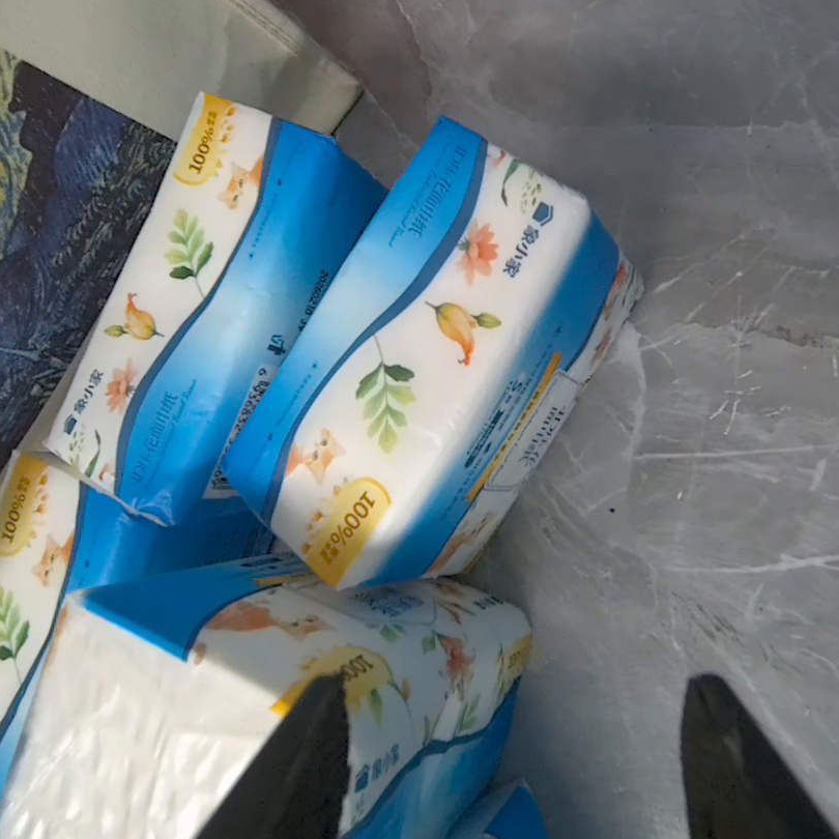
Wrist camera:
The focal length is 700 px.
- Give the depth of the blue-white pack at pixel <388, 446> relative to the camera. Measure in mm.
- Its depth is about 205 mm.
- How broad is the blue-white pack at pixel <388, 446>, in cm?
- I'd estimate 9.1 cm.
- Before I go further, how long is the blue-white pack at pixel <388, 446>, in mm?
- It comes to about 127 mm.
